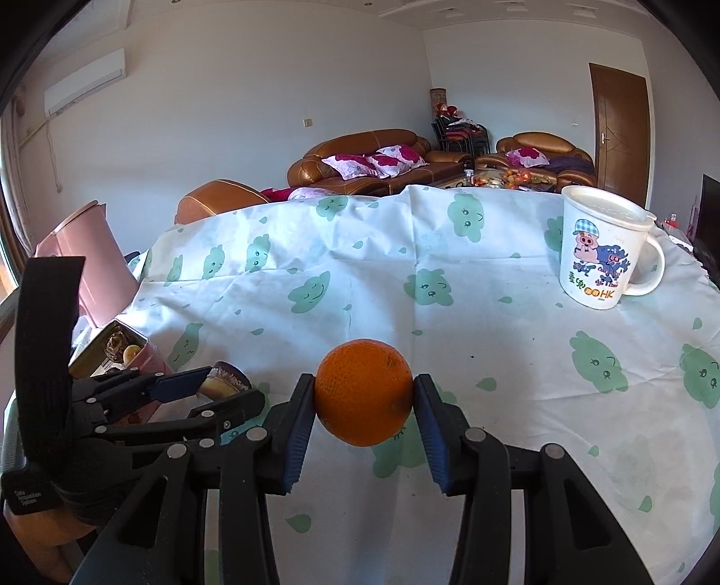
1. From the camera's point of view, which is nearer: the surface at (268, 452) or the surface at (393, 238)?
The surface at (268, 452) is nearer.
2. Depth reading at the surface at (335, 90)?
Estimated at 240.5cm.
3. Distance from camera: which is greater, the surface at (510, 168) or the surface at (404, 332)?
The surface at (510, 168) sits farther back.
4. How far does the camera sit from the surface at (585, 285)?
Depth: 19.1cm.
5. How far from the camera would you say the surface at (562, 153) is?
234.0cm, roughly.
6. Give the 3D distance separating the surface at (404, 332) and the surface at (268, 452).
It comes to 15.0cm.
